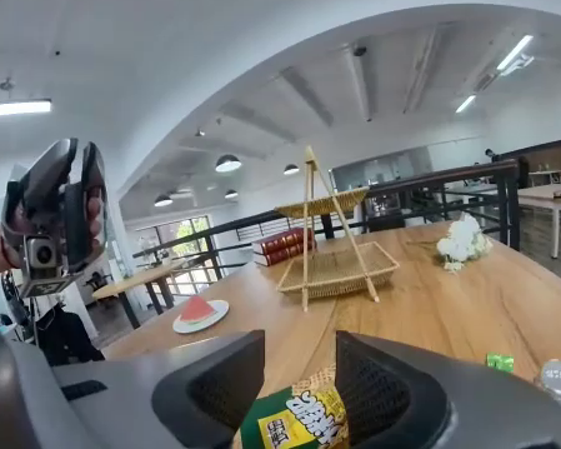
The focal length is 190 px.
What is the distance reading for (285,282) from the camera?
1.435 ft

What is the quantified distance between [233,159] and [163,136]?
71.29 inches

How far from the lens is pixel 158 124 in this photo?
2009 millimetres

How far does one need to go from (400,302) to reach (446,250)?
0.186 m

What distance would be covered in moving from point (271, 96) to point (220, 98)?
3.117 meters

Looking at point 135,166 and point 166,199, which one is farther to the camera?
point 166,199

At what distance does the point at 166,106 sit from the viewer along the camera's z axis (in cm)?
189.4

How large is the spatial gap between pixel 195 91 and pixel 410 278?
88.56 inches

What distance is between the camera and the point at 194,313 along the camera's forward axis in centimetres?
42.5

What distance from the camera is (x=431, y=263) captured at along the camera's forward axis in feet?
1.300

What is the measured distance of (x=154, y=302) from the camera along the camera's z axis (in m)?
1.838

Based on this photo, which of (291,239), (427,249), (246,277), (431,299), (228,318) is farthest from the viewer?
(291,239)

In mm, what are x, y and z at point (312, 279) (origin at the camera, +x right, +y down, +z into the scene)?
(87, 148, 489)

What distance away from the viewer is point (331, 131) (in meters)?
6.348

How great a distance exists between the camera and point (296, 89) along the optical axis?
12.723 feet

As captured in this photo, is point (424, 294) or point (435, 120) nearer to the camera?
point (424, 294)

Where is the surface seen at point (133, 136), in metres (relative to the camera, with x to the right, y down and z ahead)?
(-2.233, -1.351, 2.388)

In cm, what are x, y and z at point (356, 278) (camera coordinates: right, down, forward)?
(14.8, 10.4, 34.1)

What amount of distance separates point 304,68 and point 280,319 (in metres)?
4.540

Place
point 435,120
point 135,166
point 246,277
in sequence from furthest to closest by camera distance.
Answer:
point 435,120
point 135,166
point 246,277

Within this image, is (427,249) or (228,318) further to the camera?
(427,249)

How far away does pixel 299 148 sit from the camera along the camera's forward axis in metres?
6.642

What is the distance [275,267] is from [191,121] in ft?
6.267
